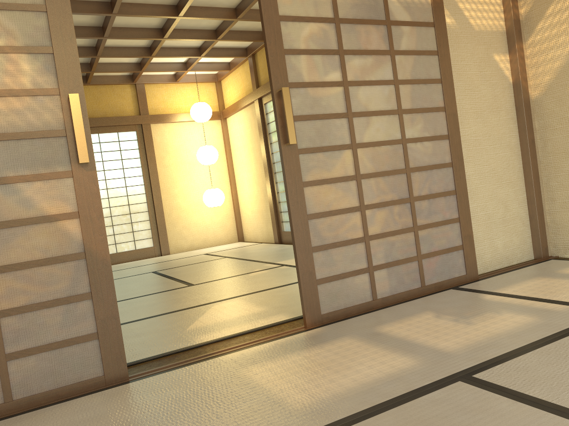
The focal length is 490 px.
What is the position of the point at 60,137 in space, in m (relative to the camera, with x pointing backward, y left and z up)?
(-2.14, 0.97, 0.33)

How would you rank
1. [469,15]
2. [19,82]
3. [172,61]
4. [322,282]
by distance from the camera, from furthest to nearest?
[172,61] → [469,15] → [322,282] → [19,82]

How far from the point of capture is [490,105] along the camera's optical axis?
3.51 meters

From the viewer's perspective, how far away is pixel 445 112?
10.4 feet

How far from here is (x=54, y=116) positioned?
83.8 inches

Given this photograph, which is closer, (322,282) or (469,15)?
(322,282)

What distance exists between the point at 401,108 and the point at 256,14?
12.1 ft

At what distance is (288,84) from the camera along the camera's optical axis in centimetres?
264

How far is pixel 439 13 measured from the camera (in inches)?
125

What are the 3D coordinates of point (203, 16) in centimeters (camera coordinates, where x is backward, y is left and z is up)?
(-573, 95, 228)

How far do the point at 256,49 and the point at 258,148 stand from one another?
150 centimetres

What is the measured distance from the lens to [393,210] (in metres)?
2.96

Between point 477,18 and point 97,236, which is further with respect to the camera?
point 477,18

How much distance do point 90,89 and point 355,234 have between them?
21.3 ft

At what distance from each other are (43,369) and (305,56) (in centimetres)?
200

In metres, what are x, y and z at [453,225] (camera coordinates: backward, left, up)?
(-3.18, -1.09, -0.08)

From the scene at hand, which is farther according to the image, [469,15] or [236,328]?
[469,15]

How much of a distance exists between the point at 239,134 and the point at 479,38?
536cm

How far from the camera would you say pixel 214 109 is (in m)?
8.81

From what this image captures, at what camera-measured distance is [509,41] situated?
3.59 metres

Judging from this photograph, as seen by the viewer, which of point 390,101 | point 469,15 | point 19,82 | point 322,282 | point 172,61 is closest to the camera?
point 19,82

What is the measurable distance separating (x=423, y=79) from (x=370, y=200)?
0.88 m

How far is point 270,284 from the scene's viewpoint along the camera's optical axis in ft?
13.5
